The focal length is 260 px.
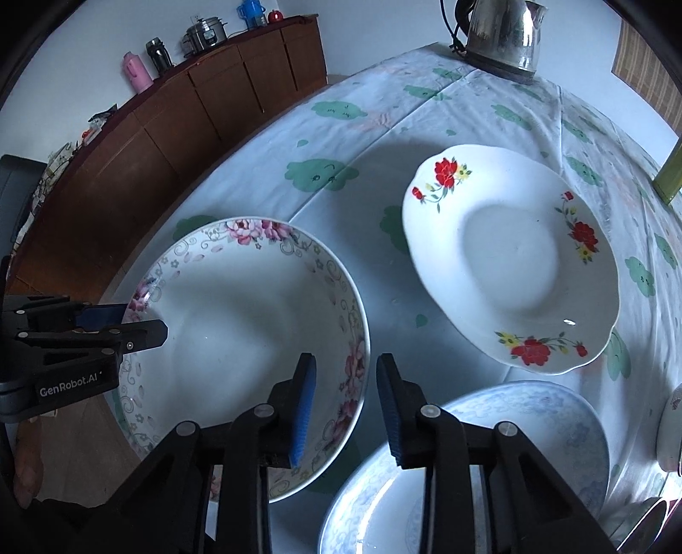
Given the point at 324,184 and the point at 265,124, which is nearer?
the point at 324,184

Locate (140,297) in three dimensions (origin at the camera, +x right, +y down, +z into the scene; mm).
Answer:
(-149, 3, 149)

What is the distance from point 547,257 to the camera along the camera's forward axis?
156 millimetres

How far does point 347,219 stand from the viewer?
0.609 feet

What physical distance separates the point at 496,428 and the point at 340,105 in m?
0.337

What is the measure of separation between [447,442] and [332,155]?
0.235 meters

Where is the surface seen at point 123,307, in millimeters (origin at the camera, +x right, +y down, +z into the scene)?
(-165, 10, 145)

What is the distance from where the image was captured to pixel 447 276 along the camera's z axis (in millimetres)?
146

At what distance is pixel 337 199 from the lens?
19.5 centimetres

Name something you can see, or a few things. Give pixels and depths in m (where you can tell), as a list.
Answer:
- steel kettle [503,33]
- blue-patterned plate [532,431]: 0.104 m
- brown sideboard [170,119]: 1.073 m

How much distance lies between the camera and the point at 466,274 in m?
0.157

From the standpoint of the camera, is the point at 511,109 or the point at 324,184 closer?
the point at 324,184

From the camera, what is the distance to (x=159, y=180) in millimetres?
1272

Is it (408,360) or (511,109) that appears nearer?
(408,360)

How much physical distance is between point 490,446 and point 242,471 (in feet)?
0.234

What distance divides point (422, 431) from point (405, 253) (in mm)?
122

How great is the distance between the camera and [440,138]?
8.56 inches

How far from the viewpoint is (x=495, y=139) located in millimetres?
215
